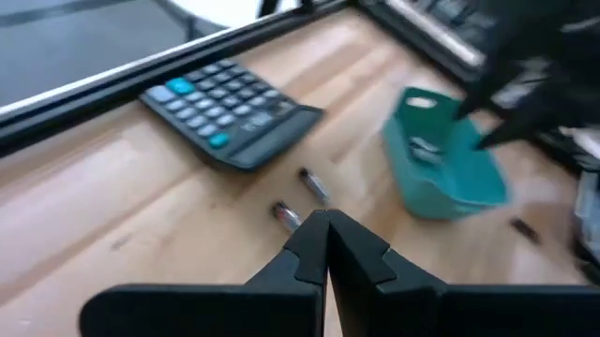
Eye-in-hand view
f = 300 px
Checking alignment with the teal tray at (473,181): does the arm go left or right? Right
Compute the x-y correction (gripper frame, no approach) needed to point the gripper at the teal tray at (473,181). 18.8 centimeters right, 7.5 centimeters down
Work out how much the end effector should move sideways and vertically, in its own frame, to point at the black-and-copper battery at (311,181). 0.2 centimeters left, 5.7 centimeters down
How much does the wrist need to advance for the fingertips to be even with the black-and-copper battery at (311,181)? 18.4 centimeters
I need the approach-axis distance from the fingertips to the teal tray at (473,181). 22.9 centimeters
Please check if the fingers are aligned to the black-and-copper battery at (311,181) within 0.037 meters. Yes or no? No
